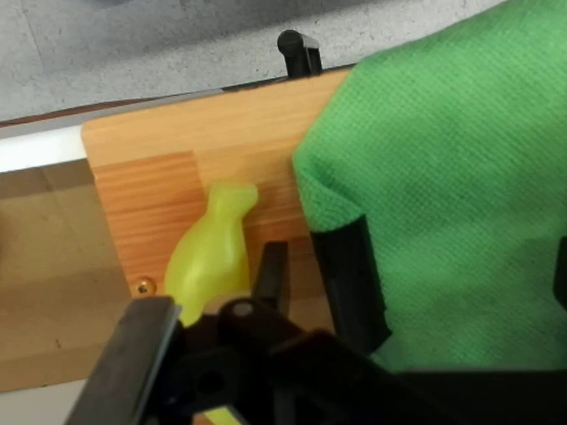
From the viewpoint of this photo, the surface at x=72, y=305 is 31.4 centimeters away.
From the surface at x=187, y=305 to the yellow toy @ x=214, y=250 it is 2.0 centimeters.
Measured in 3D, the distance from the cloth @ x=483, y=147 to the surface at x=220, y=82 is 62.1 centimeters.
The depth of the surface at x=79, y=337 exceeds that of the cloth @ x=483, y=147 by 16.5 centimeters.
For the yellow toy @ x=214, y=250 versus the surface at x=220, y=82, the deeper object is the surface at x=220, y=82.
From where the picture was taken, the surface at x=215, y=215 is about 16.3 centimeters away.
